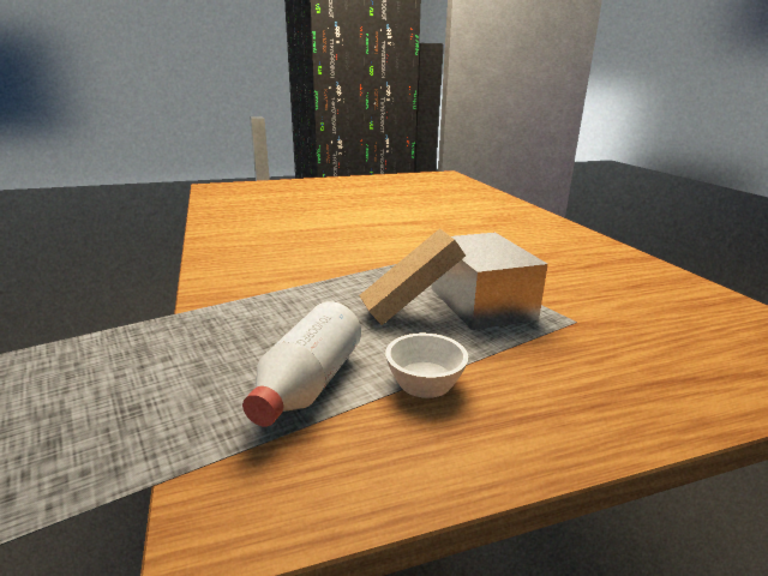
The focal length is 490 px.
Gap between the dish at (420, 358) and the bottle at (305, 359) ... 3.5 centimetres
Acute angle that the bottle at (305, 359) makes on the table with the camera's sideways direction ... 71 deg
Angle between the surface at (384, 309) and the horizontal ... 90 deg
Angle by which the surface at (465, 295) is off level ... 90 deg
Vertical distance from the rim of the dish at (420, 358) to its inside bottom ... 2.6 centimetres
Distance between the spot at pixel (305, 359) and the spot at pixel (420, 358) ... 13.5 centimetres
